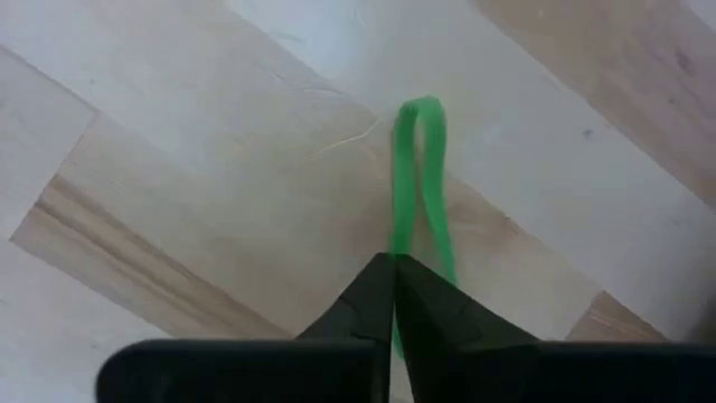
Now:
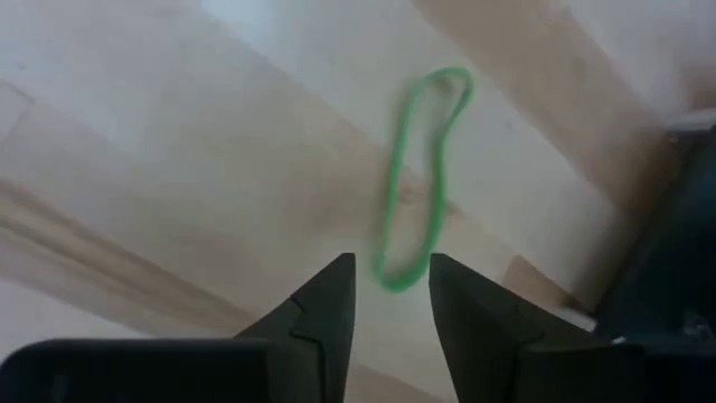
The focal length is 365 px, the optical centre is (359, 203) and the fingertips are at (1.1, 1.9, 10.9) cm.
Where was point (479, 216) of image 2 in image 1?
[548, 240]
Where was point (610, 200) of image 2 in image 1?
out of view
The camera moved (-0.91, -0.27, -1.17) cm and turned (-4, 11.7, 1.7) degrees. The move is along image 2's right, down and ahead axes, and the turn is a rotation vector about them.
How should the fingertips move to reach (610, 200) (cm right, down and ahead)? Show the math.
In image 1: out of view, so can't triangulate
Estimated depth ~ 16.3 cm
Right of the camera = (x - centre x) * depth / focal length = (610 - 359) * 16.3 / 365 = 11.2 cm
Down from the camera = (y - centre y) * depth / focal length = (200 - 203) * 16.3 / 365 = -0.1 cm
Offset = (right, down, depth) - fingertips = (11.2, -0.1, 16.3) - (1.1, 1.9, 10.9) = (10.1, -2.0, 5.4) cm
Is that point where the fingertips would close? no
